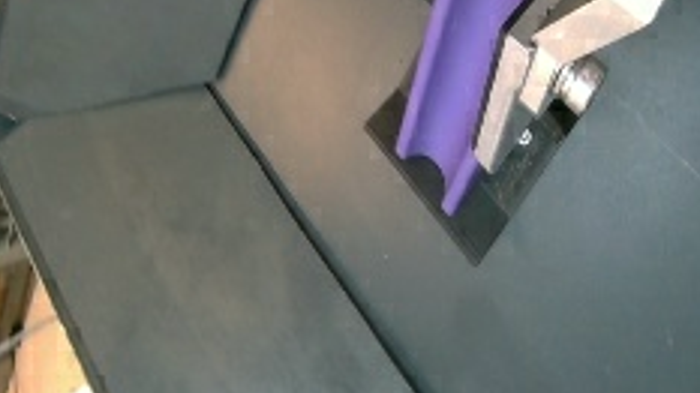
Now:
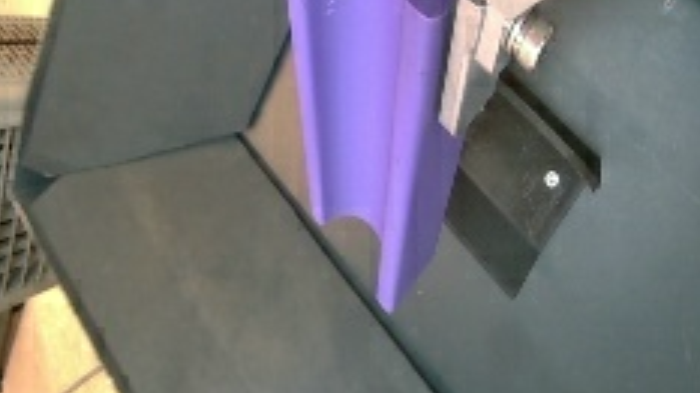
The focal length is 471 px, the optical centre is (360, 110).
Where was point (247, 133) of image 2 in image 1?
[217, 84]
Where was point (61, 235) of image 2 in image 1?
[22, 179]
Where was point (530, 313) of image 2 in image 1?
[499, 284]
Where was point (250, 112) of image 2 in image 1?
[220, 62]
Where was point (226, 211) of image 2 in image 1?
[191, 163]
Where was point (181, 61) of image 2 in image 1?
[145, 3]
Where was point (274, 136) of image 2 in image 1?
[243, 88]
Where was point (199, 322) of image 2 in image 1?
[155, 275]
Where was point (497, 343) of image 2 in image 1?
[463, 315]
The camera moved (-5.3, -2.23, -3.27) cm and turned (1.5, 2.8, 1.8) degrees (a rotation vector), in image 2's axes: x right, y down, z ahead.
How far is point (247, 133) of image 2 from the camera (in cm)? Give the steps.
Same point in image 1: (217, 84)
Lens distortion: small
With the camera's turn undone = (217, 84) rotated by (-1.5, -2.8, -1.8) degrees = (191, 101)
Parallax in x = 191 - 247 = -56 px
Pixels from centre = 191 - 360 = -169 px
Depth = (focal length * move right - pixels from centre * move ahead) / parallax = (471 * (-5.3) - (-169) * (-3.27)) / (-56) = (-2496.3 - 552.63) / (-56) = -3048.93 / (-56) = 54.4 cm
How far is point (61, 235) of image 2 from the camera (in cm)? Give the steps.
Same point in image 1: (22, 179)
Lens distortion: small, but non-square pixels can throw off triangulation
Depth ≈ 49.0 cm
